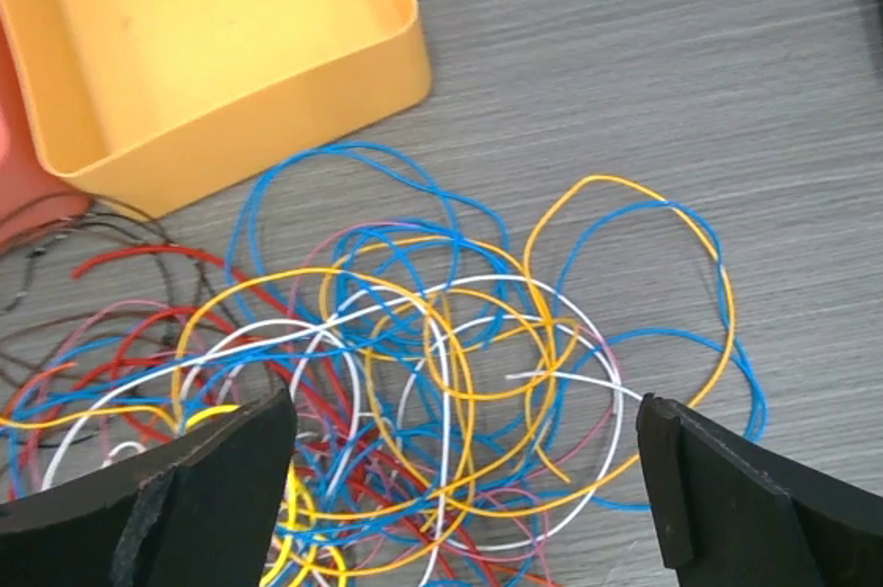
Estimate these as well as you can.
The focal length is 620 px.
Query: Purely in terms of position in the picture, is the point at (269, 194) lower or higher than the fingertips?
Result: Higher
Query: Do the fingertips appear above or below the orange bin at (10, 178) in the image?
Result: Below
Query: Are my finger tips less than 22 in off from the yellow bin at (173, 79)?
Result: Yes
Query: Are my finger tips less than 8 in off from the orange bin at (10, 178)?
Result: No
